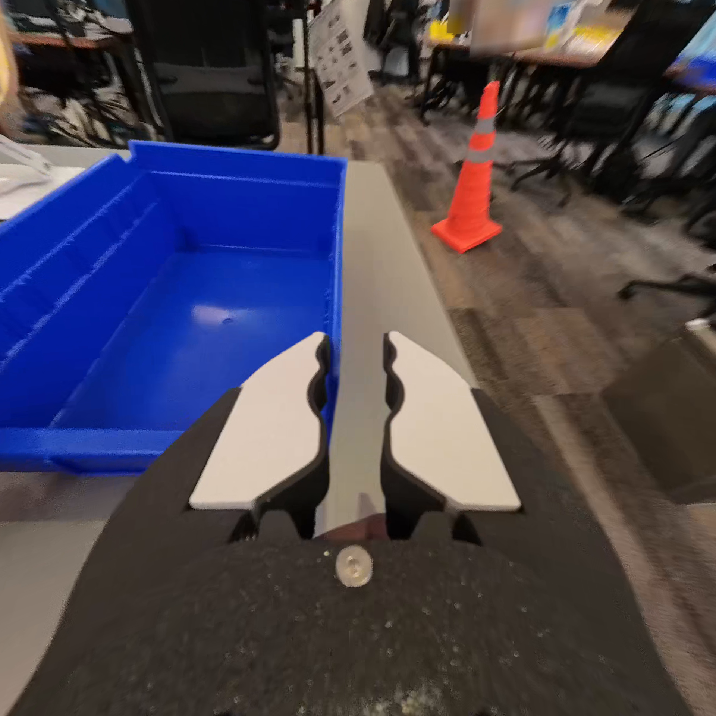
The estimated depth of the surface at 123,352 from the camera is 25.5 centimeters.
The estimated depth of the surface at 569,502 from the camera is 6.3 centimeters.
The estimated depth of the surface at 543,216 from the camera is 216.8 centimeters.
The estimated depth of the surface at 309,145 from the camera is 154.1 centimeters.
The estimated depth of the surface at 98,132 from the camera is 161.4 centimeters.
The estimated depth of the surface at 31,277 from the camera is 19.6 centimeters.
